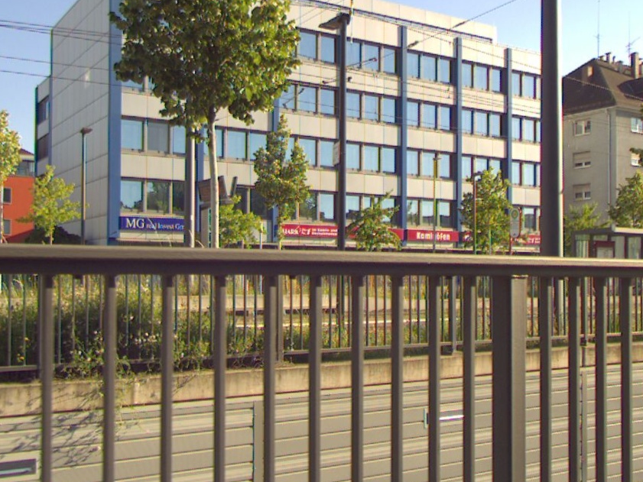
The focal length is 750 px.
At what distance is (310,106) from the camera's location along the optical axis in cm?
4898

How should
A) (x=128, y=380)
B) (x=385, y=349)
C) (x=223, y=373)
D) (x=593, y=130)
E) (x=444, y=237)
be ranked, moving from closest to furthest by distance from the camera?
1. (x=128, y=380)
2. (x=223, y=373)
3. (x=385, y=349)
4. (x=444, y=237)
5. (x=593, y=130)

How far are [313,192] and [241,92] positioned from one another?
40.8 meters

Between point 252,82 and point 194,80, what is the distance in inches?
26.3

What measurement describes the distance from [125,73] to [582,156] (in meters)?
68.3

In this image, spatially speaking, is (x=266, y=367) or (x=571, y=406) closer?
(x=266, y=367)

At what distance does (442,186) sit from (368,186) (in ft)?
21.6

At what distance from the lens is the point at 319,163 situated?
4897cm

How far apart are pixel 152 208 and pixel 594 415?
115 feet

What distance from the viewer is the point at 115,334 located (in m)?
7.33

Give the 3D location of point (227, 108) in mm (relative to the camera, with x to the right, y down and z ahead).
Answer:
(-1085, -1454, 8562)

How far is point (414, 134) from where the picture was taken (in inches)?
2107

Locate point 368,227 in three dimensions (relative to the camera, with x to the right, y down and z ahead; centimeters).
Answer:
(271, -76, 4551)

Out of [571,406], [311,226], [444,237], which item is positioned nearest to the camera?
[571,406]

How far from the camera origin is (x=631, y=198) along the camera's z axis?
37.4m

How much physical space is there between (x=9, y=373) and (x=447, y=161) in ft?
168

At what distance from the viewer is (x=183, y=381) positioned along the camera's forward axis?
709 cm

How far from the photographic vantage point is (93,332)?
6.80 metres

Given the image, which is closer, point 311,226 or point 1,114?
point 1,114

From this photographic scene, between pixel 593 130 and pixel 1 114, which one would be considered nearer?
pixel 1 114

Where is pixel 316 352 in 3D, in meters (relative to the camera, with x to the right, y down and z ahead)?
(-0.07, 1.22, 8.54)

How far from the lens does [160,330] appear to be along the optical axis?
7549 millimetres

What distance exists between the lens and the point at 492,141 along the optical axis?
58.0m
